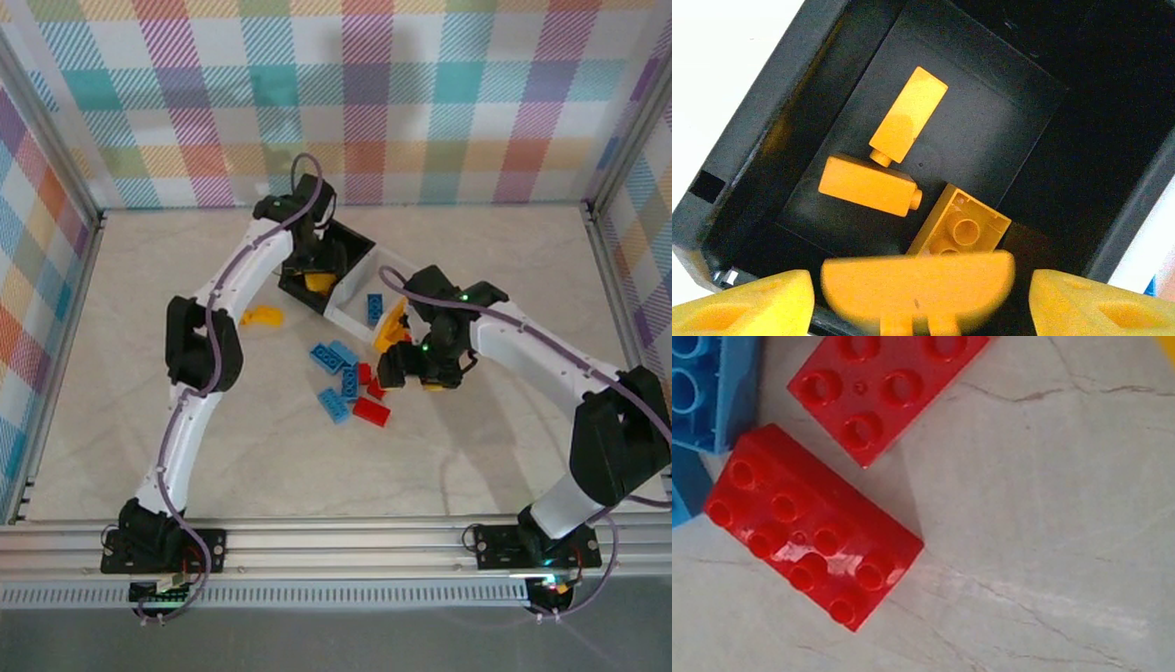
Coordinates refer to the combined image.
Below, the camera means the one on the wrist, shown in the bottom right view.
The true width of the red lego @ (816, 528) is 3.5cm.
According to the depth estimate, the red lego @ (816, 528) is 17.2cm from the camera.
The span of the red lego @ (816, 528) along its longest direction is 6.1cm.
